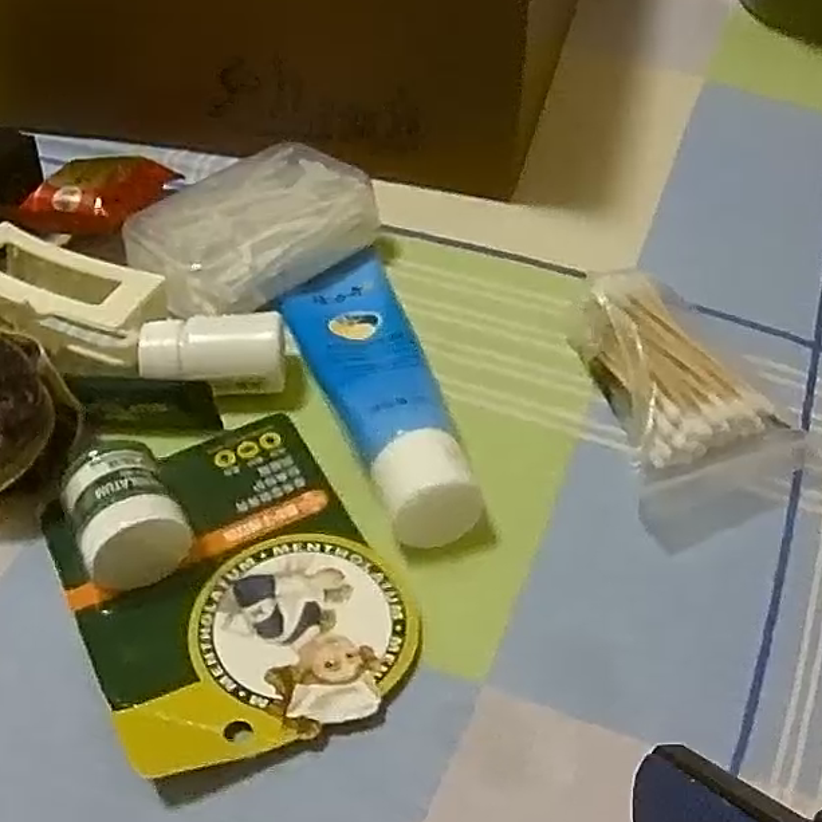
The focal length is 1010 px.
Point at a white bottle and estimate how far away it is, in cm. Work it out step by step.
Pixel: (238, 356)
Opposite edges: (137, 351), (284, 351)
Apparent size = 284 - 137 = 147 px
True size ≈ 4.8 cm
Distance from the camera = focal length * true size / apparent size = 1010 * 4.8 / 147 = 33.0 cm
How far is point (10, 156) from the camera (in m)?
0.371
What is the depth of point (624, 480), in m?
0.308
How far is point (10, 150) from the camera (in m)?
0.370
